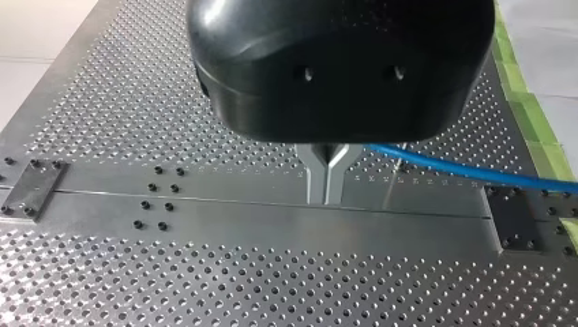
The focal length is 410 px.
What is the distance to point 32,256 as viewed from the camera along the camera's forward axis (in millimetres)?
489

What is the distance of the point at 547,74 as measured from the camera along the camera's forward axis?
0.747 meters

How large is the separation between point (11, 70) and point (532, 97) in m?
0.904

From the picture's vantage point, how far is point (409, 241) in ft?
1.680

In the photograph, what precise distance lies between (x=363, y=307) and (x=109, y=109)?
19.24 inches

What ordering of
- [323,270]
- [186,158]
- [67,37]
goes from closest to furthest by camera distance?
[323,270]
[186,158]
[67,37]

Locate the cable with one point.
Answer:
(462, 169)

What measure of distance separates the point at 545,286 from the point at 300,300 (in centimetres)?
28.2

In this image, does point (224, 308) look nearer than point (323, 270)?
Yes

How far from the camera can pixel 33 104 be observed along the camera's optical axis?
0.662 meters

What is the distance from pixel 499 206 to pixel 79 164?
1.882 ft

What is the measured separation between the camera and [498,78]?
72.8cm

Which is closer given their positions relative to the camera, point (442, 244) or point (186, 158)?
point (442, 244)

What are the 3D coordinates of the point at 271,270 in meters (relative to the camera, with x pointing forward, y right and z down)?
(0.482, -0.025, 0.110)

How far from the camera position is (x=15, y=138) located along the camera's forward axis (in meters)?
0.614

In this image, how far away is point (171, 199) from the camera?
1.792 ft

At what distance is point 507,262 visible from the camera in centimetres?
49.6

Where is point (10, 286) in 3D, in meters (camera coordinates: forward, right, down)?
(0.464, -0.318, 0.124)
